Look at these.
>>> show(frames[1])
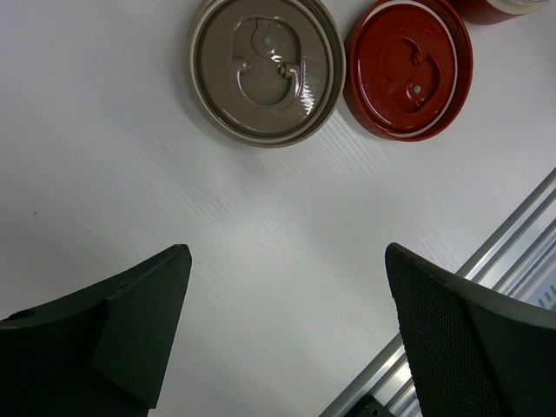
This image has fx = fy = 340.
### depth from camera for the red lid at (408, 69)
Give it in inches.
~11.1 in

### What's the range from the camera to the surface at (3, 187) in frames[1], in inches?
~8.5 in

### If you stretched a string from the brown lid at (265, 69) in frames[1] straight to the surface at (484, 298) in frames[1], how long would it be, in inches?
~8.4 in

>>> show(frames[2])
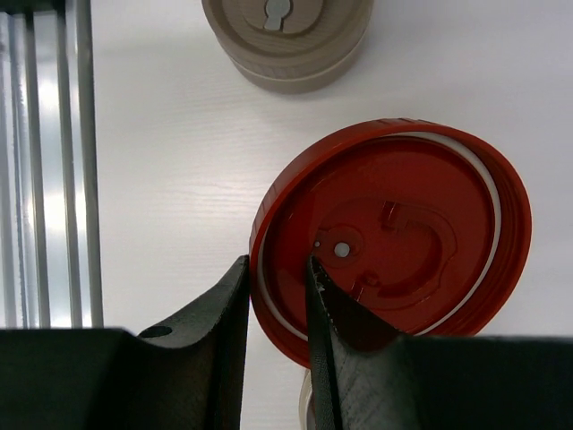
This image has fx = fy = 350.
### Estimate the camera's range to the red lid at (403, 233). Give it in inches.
~5.9 in

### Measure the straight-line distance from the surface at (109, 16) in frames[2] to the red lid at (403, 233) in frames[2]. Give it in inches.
~12.3 in

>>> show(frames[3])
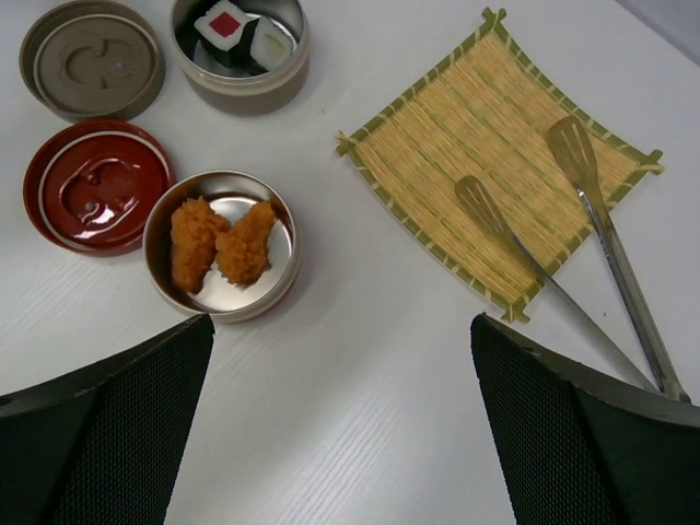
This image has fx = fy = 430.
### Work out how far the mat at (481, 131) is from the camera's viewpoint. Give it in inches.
~15.8 in

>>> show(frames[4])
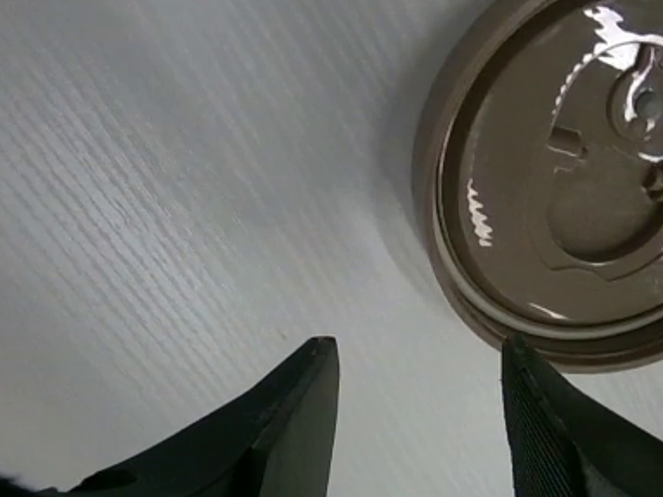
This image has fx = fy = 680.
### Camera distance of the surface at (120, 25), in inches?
~6.1 in

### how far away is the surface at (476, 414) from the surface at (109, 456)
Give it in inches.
~4.5 in

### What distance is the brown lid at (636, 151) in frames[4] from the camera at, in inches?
~6.9 in

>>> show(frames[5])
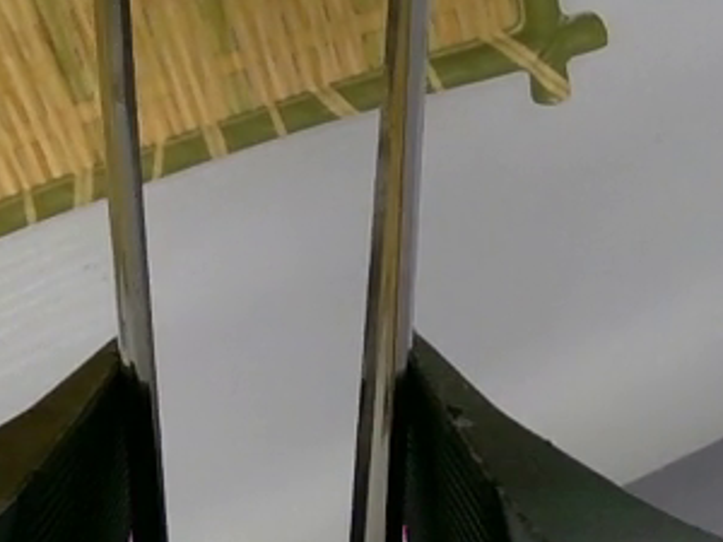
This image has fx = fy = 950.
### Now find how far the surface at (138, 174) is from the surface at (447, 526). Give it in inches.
~5.6 in

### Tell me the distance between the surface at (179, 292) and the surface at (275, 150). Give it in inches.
~1.9 in

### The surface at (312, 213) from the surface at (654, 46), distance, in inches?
~4.2 in

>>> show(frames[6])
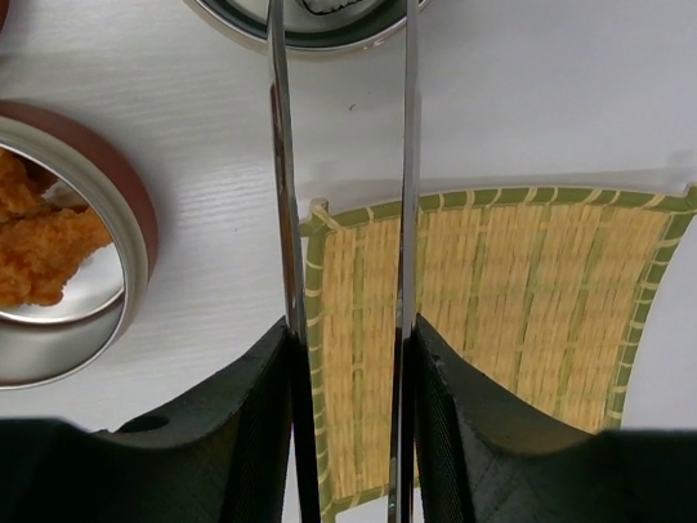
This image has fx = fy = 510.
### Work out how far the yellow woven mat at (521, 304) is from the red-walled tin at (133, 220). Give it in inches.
~8.4 in

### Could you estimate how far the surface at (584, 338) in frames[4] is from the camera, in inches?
~7.8 in

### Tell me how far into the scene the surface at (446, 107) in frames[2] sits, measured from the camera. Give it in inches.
~10.8 in

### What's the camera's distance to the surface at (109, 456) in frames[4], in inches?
~8.2 in

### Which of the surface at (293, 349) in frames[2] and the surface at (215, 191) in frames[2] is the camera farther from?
the surface at (215, 191) in frames[2]

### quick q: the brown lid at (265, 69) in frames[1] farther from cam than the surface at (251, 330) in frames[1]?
nope

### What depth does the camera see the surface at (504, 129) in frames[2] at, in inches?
~10.6 in

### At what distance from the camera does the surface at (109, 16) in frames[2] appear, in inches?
~11.9 in

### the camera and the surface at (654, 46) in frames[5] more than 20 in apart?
nope

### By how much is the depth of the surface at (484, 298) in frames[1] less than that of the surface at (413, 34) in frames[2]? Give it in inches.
7.5 in

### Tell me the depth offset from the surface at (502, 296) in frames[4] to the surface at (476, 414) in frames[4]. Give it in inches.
~1.2 in

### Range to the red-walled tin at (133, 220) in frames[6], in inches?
~8.2 in

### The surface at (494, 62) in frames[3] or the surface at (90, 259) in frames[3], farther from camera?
the surface at (494, 62) in frames[3]

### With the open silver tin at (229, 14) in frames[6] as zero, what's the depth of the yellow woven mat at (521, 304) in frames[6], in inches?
~3.4 in

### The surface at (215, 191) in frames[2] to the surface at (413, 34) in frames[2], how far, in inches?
~8.0 in

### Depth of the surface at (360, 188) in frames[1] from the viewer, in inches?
~11.6 in

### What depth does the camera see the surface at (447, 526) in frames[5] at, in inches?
~4.2 in

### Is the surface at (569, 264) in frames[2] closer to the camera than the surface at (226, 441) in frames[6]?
nope

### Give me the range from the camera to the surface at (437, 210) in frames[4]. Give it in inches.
~6.9 in

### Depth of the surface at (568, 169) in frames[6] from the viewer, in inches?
~10.5 in

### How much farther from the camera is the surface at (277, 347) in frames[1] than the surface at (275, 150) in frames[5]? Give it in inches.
2.2 in

